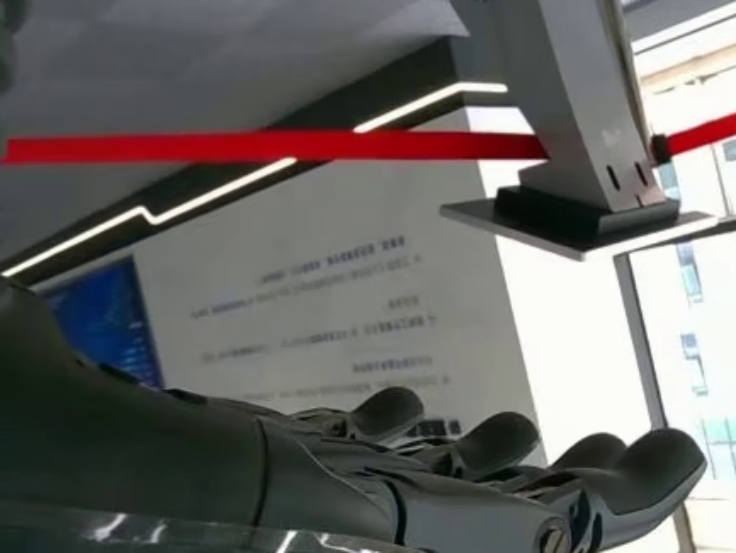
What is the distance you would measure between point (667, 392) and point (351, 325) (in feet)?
6.10

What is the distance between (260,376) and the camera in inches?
187.66

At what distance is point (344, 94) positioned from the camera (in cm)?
380.0

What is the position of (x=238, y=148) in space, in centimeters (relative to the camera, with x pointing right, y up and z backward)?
(-15.1, 15.5, -92.6)

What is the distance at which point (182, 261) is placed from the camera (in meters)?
5.22

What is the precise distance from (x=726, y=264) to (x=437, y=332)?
63.64 inches

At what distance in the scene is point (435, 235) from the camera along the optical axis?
3556 mm

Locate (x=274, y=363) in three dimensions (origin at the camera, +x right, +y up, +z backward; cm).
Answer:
(-54.3, -52.9, -464.8)

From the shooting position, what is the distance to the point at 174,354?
5.49m

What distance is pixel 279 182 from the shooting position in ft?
14.28

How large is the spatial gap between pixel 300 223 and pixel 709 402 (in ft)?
8.30

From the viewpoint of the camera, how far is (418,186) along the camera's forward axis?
11.743 feet

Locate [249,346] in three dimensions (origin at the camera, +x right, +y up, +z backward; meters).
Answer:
(-0.718, -0.438, -4.818)

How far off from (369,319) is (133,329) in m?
2.54

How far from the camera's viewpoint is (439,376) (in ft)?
12.02

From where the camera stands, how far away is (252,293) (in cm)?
469.9

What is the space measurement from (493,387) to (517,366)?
0.19 m
